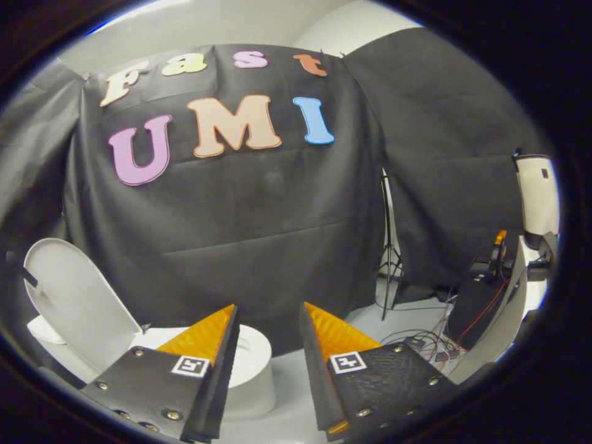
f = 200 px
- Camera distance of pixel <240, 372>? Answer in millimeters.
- 315 millimeters
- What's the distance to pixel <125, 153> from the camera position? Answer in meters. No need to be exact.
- 0.60 meters
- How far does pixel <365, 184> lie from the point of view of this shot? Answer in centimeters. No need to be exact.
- 97 centimeters
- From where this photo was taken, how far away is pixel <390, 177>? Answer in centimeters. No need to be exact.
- 106 centimeters
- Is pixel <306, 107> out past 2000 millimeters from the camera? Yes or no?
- No
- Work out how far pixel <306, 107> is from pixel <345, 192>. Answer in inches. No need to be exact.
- 21 inches
